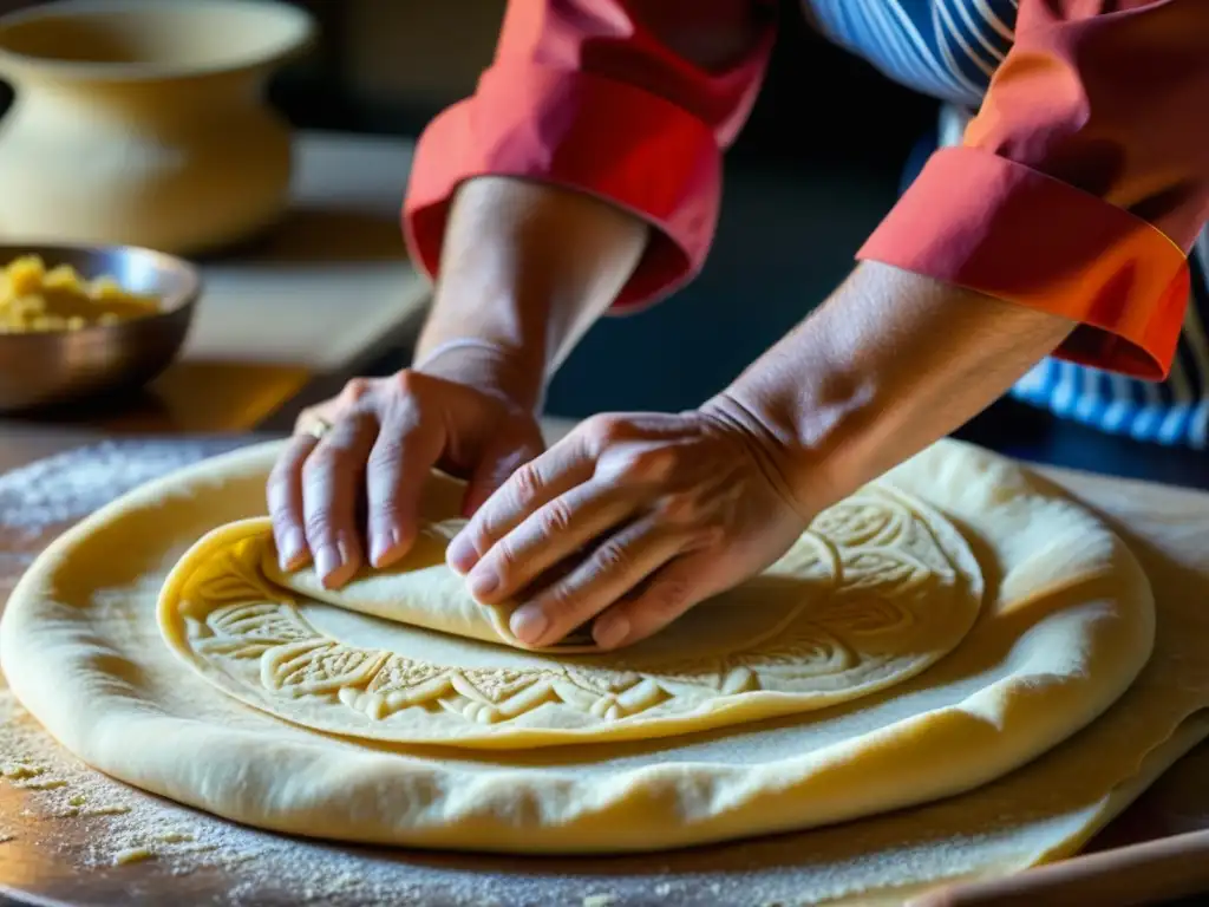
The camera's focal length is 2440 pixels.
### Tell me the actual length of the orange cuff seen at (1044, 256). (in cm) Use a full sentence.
The overall length of the orange cuff seen at (1044, 256) works out to 15.2 cm.

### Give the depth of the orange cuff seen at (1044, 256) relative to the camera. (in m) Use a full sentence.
The camera is separated from the orange cuff seen at (1044, 256) by 1.215 m.

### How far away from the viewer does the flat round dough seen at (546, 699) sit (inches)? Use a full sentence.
The camera sees the flat round dough seen at (546, 699) at a depth of 47.6 in.

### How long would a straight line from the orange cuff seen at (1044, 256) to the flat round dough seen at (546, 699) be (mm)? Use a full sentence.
Going straight from the orange cuff seen at (1044, 256) to the flat round dough seen at (546, 699) covers 331 mm.

